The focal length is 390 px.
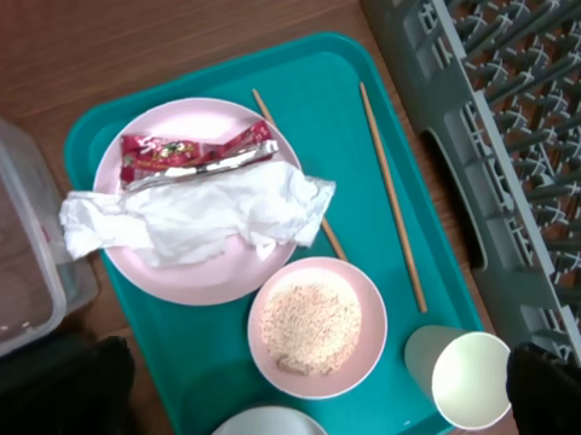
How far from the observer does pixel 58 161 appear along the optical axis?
375 mm

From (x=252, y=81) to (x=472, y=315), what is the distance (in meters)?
0.320

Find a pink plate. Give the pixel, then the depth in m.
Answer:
[141,259], 0.356 m

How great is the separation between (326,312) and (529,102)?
31.5cm

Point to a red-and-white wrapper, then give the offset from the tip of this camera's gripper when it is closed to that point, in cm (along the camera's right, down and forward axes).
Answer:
(194,150), offset (-9.3, -9.5, 27.1)

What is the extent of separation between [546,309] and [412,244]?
0.432 feet

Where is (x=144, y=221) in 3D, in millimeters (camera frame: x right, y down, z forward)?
(-121, 4, 339)

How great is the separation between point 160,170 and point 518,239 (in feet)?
1.048

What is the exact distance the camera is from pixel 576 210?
1.328 feet

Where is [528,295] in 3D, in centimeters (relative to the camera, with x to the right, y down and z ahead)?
(20.9, 6.9, 32.9)

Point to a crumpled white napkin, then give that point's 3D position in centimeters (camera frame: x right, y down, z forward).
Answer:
[206,210], at (-7.0, -0.6, 33.9)

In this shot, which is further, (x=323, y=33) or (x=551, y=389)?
(x=323, y=33)

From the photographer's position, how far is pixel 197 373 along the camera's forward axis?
36.7 centimetres

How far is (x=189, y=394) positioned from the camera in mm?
365

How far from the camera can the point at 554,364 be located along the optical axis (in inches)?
2.94

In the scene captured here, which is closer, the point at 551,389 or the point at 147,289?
the point at 551,389

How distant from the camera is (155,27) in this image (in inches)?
15.41

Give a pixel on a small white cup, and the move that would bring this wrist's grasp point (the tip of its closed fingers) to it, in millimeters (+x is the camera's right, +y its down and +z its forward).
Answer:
(469, 377), offset (138, 96, 210)

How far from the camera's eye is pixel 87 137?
370mm

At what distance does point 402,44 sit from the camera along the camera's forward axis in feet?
1.203

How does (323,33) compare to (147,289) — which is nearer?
(147,289)
